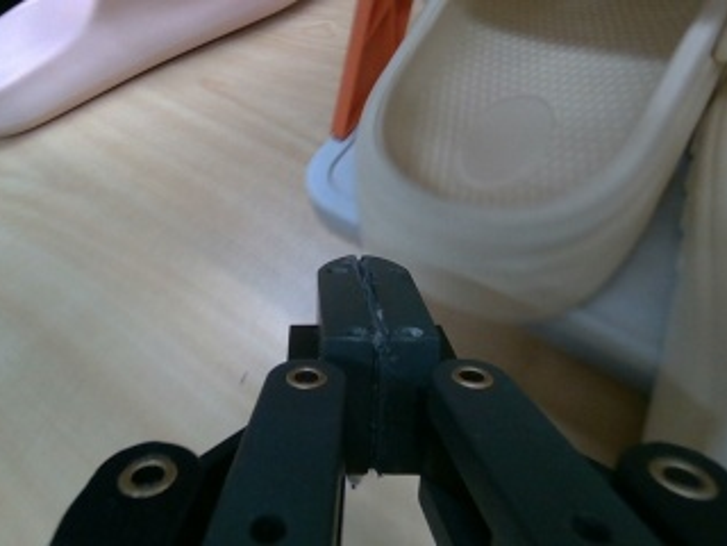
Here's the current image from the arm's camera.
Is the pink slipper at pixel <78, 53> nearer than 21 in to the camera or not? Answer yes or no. Yes.
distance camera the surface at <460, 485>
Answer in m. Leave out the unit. 0.070
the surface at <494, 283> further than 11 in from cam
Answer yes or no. No.
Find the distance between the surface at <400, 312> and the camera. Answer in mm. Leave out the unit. 85
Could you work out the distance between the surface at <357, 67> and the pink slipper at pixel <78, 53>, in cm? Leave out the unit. 17.1
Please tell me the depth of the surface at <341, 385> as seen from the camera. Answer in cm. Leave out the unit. 7.1
